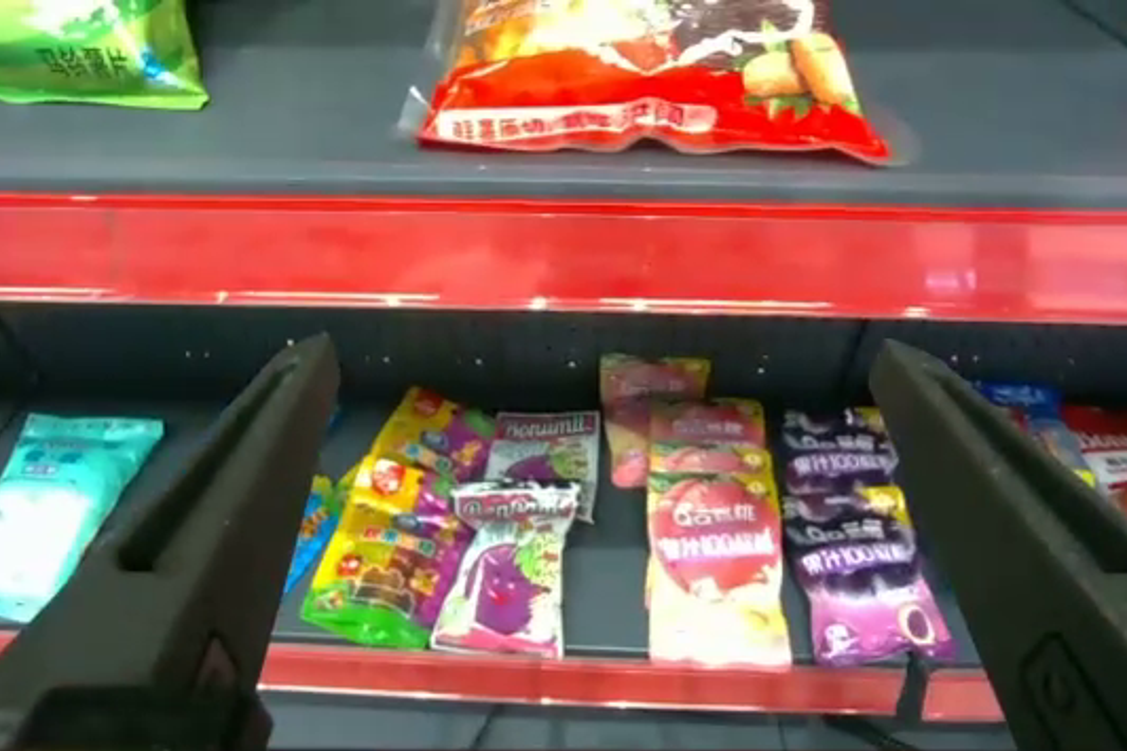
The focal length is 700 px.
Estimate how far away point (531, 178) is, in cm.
25.1
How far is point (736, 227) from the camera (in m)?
0.244
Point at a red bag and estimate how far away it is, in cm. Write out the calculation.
Position in the image: (707, 75)
Edges: (453, 69), (850, 81)
Apparent span = √((850 − 453)² + (81 − 69)²) = 397 px
True span ≈ 14.9 cm
Depth = focal length × true span ÷ apparent span = 700 × 14.9 ÷ 397 = 26.3 cm
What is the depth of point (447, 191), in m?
0.249
